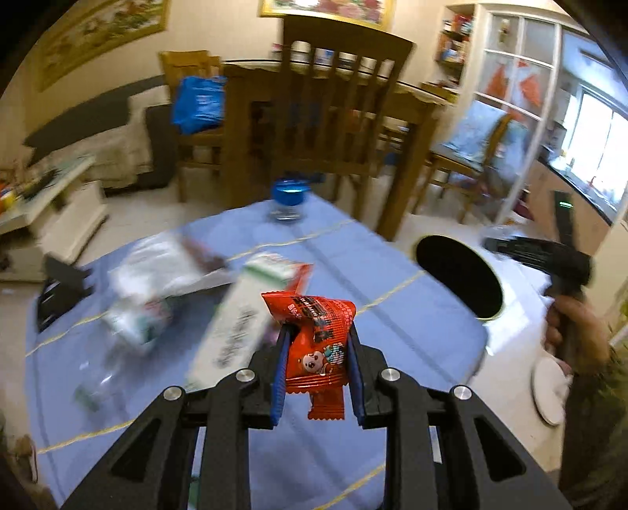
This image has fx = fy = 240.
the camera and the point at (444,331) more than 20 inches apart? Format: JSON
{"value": false}
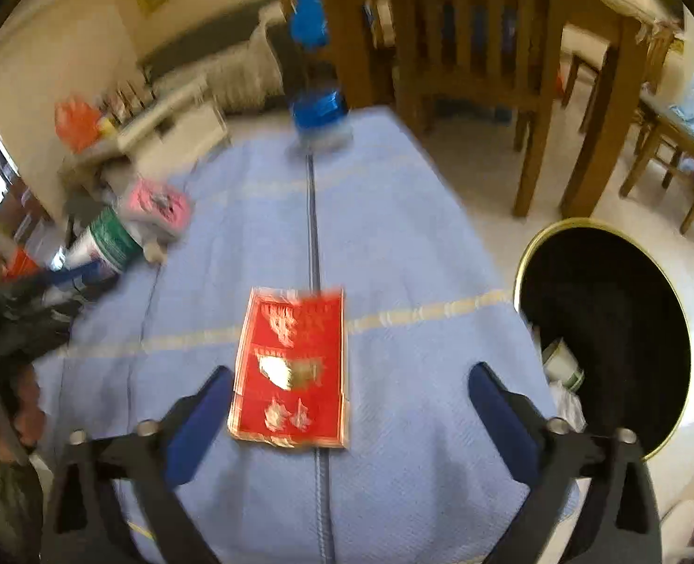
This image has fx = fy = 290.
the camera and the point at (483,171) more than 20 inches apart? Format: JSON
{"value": true}
